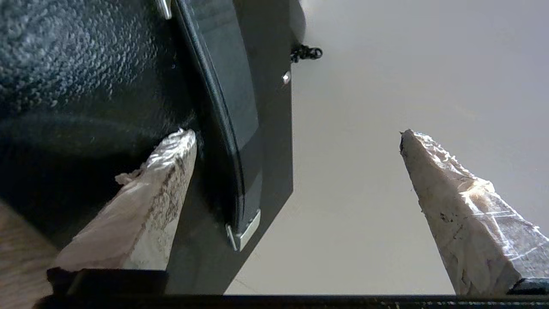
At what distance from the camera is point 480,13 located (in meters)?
0.306

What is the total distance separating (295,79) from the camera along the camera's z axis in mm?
405

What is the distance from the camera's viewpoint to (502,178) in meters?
0.332

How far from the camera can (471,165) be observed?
1.104 feet

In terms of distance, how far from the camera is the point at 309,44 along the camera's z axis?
39.4 cm

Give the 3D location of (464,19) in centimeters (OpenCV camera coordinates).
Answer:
(21.5, -15.5, 31.0)

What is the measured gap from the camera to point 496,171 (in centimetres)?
33.1

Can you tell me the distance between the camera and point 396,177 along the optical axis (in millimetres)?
367

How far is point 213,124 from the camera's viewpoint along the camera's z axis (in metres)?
0.120

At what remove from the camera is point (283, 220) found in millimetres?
441
